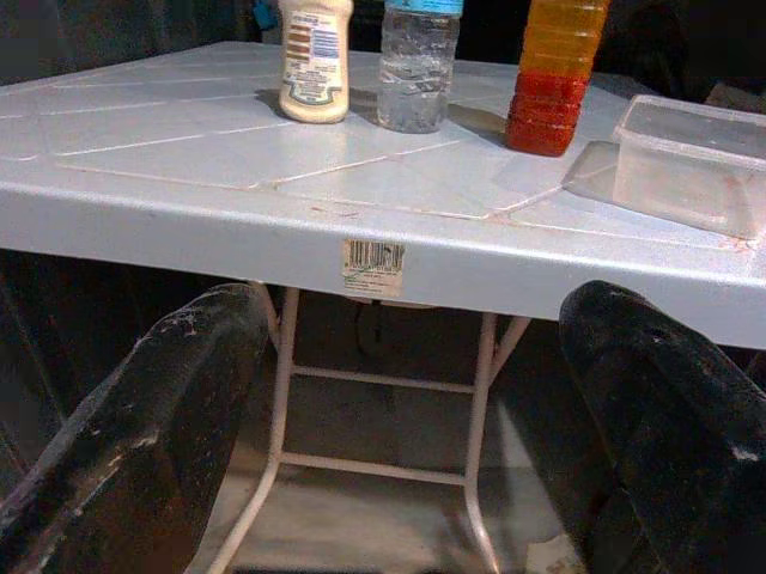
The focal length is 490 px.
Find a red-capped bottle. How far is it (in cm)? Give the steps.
Position in the image: (563, 36)
Endpoints: (520, 65), (588, 80)
Apparent span = sqrt((588 - 520)^2 + (80 - 65)^2) = 70 px
True span ≈ 5.2 cm
Depth = focal length * true span / apparent span = 490 * 5.2 / 70 = 36.4 cm
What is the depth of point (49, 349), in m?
0.535
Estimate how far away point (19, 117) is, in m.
0.373
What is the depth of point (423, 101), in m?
0.406
